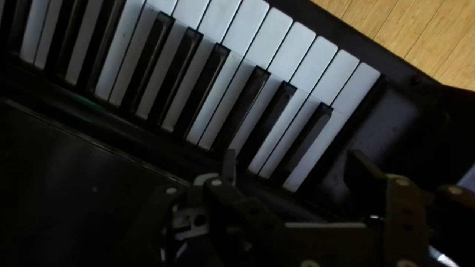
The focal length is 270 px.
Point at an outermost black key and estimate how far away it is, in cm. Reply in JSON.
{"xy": [310, 135], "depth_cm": 26.6}
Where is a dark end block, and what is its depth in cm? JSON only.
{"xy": [371, 137], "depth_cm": 26.4}
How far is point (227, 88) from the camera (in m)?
0.26
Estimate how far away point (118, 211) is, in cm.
19.8
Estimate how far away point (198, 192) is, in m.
0.12
